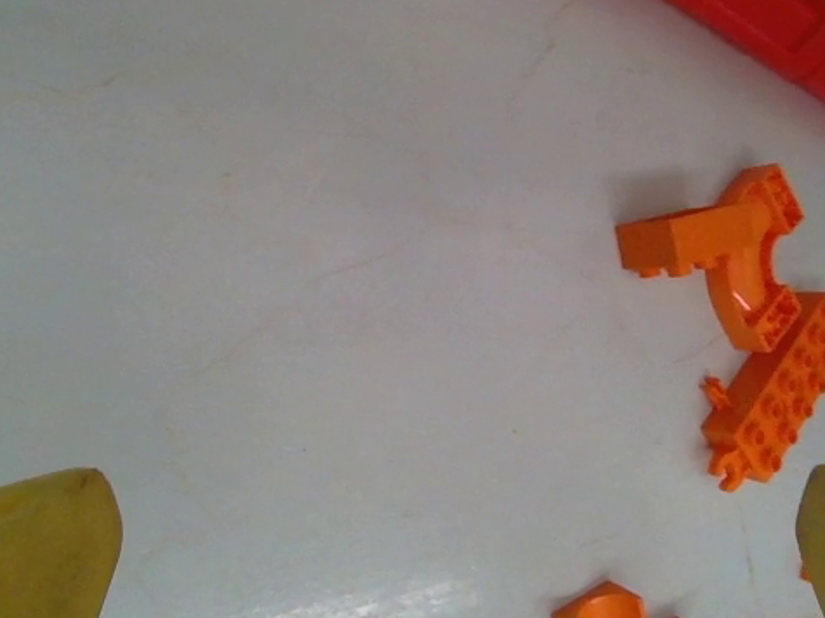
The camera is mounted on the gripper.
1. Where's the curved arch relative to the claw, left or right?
right
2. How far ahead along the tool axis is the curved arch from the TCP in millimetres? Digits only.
183
